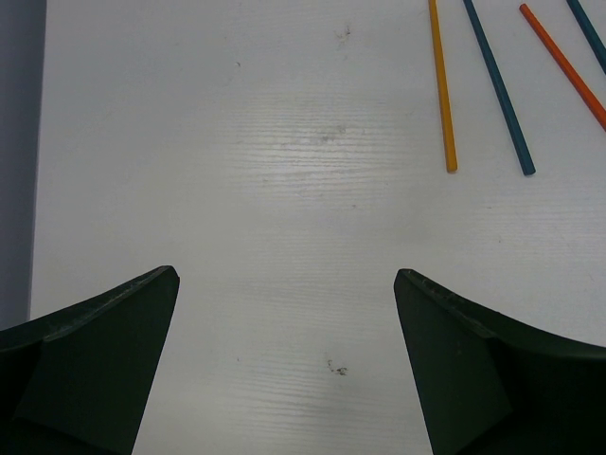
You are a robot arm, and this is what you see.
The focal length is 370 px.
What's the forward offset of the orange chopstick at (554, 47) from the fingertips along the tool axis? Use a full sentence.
Projected onto the approach axis, the distance from the fingertips to the orange chopstick at (554, 47) comes to 7.9 inches.
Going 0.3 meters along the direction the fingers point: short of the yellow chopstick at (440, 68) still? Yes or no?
no
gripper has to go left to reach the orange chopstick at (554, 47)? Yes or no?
no
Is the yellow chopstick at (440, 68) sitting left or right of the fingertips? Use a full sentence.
To center on the yellow chopstick at (440, 68), the arm must translate right.
